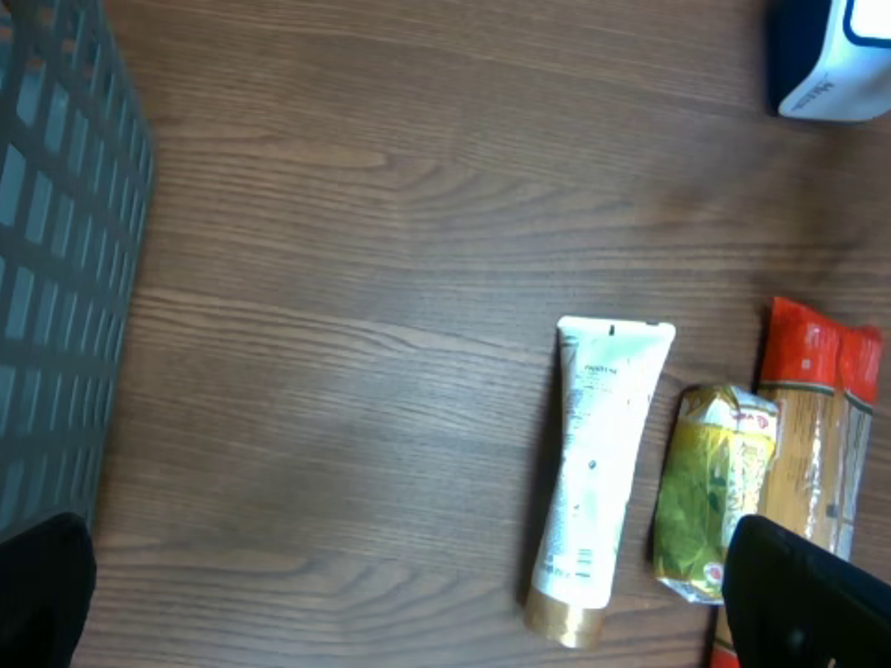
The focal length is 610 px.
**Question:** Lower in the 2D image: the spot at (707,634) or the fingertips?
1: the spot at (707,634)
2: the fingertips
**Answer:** 1

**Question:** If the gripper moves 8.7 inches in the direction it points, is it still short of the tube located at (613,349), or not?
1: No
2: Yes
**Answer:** 2

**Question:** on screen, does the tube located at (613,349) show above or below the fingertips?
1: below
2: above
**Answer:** 2

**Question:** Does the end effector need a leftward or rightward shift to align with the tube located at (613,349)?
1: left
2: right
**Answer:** 2

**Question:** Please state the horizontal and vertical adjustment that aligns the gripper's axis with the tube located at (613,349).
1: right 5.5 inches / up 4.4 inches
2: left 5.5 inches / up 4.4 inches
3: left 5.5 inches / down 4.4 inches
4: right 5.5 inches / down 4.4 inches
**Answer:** 4

